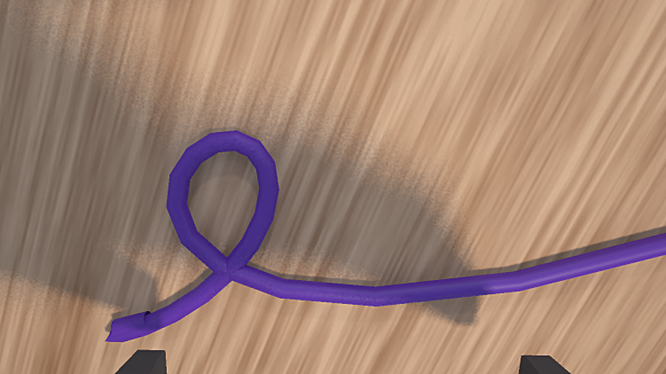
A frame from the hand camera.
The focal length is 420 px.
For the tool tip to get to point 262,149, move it two centimetres left, six centimetres up and two centimetres forward.
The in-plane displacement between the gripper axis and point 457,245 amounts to four centimetres right and three centimetres up.
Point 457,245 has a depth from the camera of thirteen centimetres.
